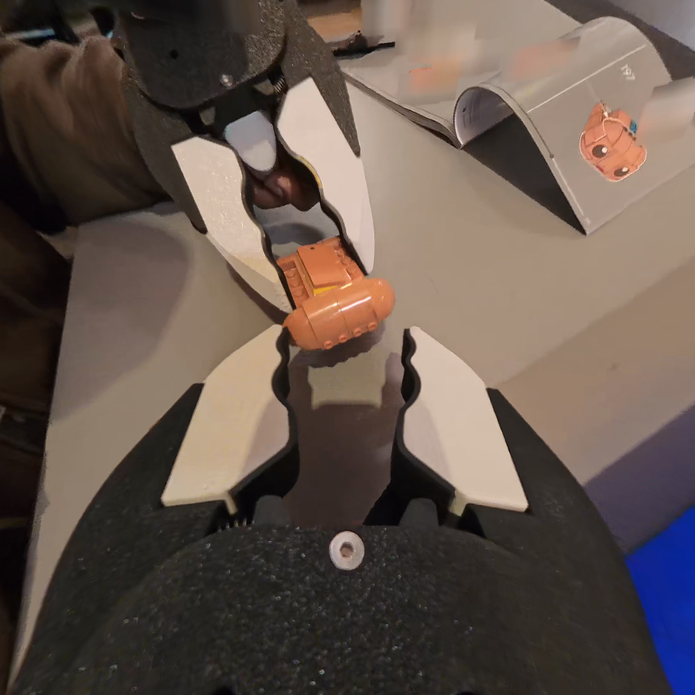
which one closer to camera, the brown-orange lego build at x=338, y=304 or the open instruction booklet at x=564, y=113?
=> the brown-orange lego build
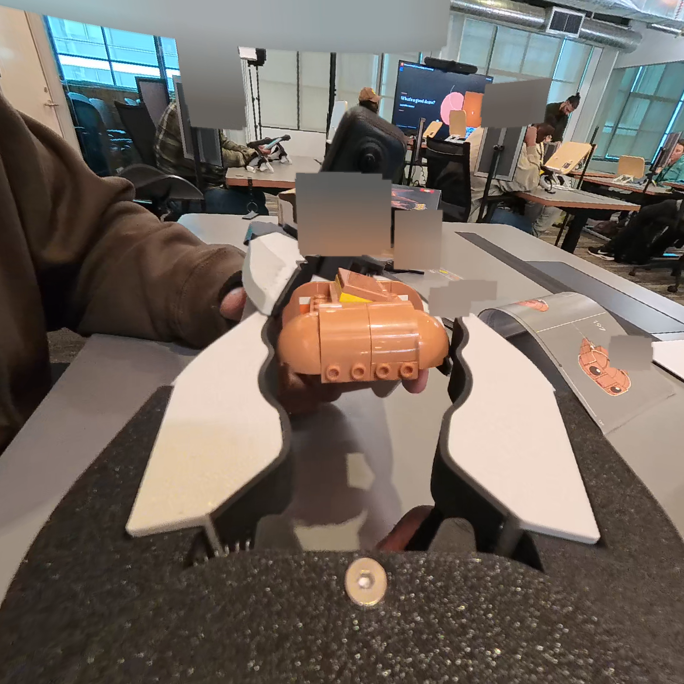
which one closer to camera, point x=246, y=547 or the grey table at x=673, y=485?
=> point x=246, y=547
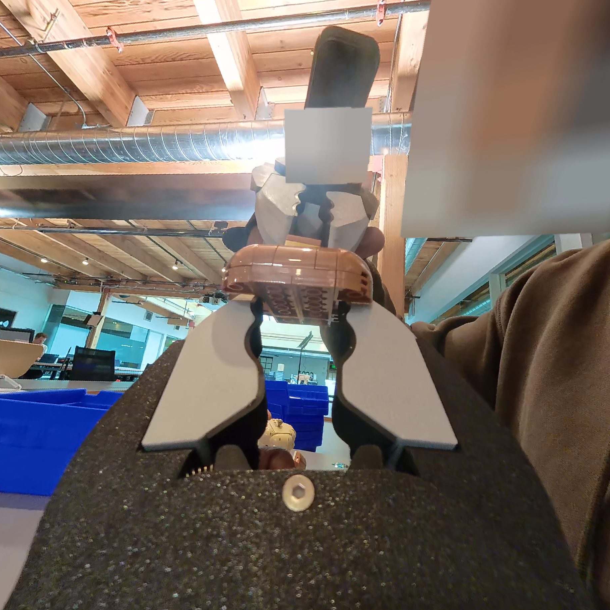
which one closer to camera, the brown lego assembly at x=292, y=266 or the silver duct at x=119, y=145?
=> the brown lego assembly
